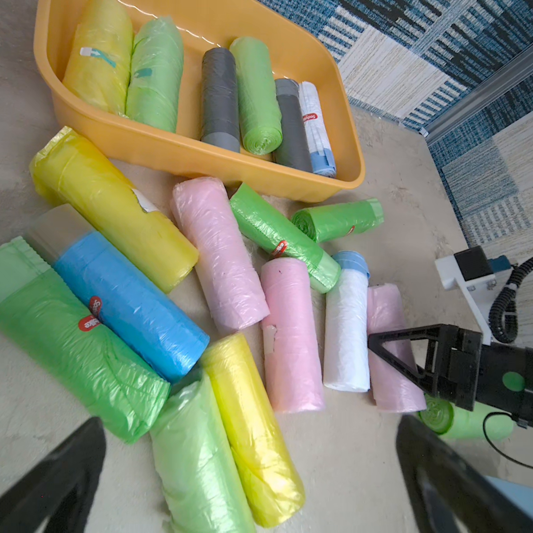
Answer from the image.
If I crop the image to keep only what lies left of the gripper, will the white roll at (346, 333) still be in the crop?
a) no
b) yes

a

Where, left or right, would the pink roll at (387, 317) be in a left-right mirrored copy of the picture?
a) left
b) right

a

